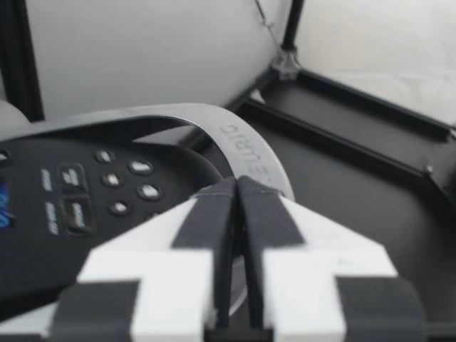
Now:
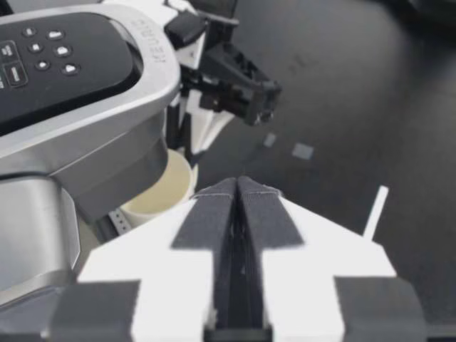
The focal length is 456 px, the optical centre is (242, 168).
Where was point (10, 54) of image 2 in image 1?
[75, 183]
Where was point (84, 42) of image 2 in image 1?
[178, 185]
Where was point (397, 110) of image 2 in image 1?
[434, 311]
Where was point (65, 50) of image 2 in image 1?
[155, 192]
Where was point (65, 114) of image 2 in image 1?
hidden
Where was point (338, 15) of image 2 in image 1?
[366, 193]
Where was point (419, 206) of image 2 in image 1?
out of view
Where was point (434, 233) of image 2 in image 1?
out of view
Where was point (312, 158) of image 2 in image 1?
out of view
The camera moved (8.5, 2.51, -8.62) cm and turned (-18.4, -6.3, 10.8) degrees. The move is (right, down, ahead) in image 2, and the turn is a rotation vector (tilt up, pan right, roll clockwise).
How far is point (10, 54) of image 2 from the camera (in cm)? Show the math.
Match in image 1: (75, 183)
Lens distortion: small
Without the rotation = (75, 183) rotated by (18.4, 6.3, -10.8) degrees = (118, 63)
Shift in x = 118 − 10 = 108 px
Pixels from centre = 118 − 242 = -124 px
Depth = (focal length × move right − pixels from centre × move ahead) / shift = (456 × 8.5 − (-124) × (-8.62)) / 108 = (3876 − 1068.88) / 108 = 2807.12 / 108 = 26.0 cm
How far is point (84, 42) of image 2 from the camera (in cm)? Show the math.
Match in image 1: (178, 185)
Lens distortion: small
Without the rotation = (178, 185) rotated by (18.4, 6.3, -10.8) degrees = (218, 44)
Shift in x = 218 − 84 = 134 px
Pixels from centre = 218 − 242 = -24 px
Depth = (focal length × move right − pixels from centre × move ahead) / shift = (456 × 8.5 − (-24) × (-8.62)) / 134 = (3876 − 206.88) / 134 = 3669.12 / 134 = 27.4 cm
